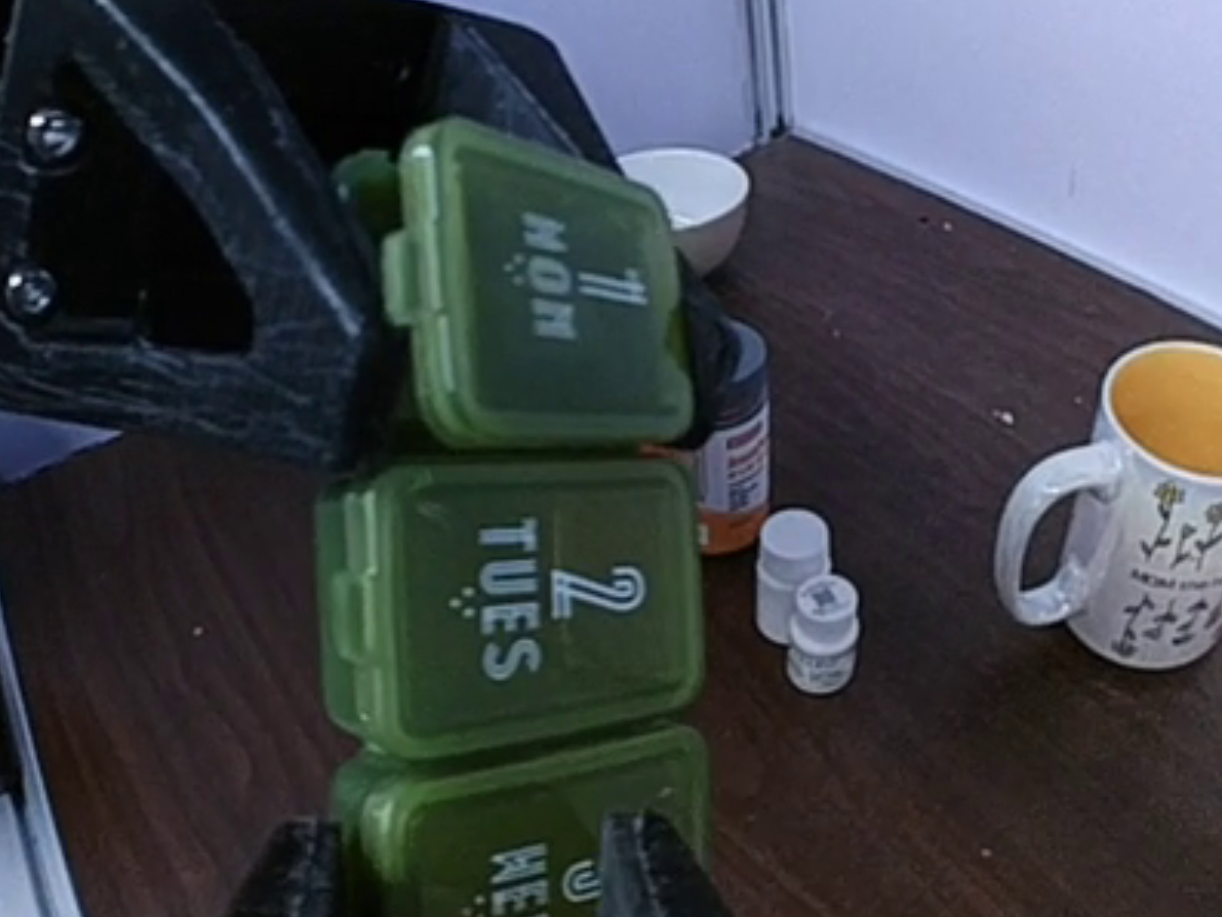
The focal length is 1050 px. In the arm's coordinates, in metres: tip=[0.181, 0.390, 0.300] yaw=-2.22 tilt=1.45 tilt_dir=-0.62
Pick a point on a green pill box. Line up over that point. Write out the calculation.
Green pill box: at (506, 601)
Going straight down, the gripper lands at: (487, 869)
Error right in the image ≈ 0.006 m
Error up in the image ≈ 0.016 m
Image right, in the arm's axes = (cos(yaw), sin(yaw)) = (cos(-2.22), sin(-2.22)) = (-0.605, -0.797)
Image up, in the arm's axes = (-sin(yaw), cos(yaw)) = (0.797, -0.605)
Move = error right × image right + error up × image up = 0.006 × (-0.605, -0.797) + 0.016 × (0.797, -0.605) = (0.009, -0.014) m
New position = tip + move = (0.181, 0.390) + (0.009, -0.014) = (0.190, 0.376) m
Distance to move = √(0.009² + (-0.014)²) = 0.017 m
Lined up to begin with (within 0.02 m)? 0.017 < 0.02, so yes
